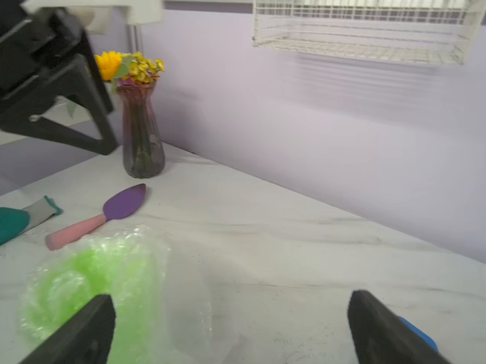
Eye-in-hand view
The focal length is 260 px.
Prompt: Is 80 cm more than the distance from the fingertips to the pink handle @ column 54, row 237?
Response: yes

